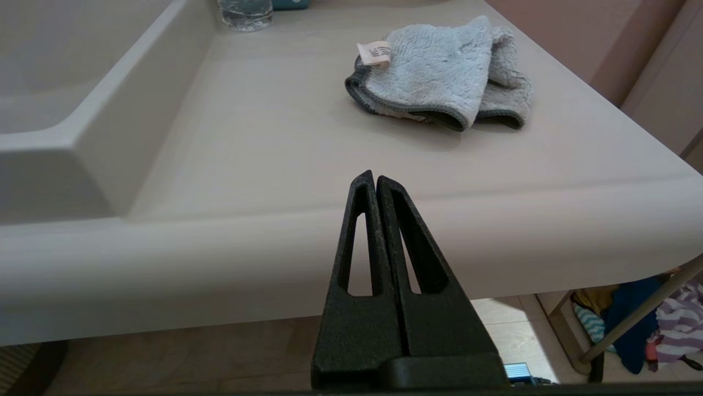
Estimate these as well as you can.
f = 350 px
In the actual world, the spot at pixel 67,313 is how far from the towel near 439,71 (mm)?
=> 287
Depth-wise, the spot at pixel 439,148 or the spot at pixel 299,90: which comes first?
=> spot at pixel 439,148
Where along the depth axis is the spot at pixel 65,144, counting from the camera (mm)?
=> 180
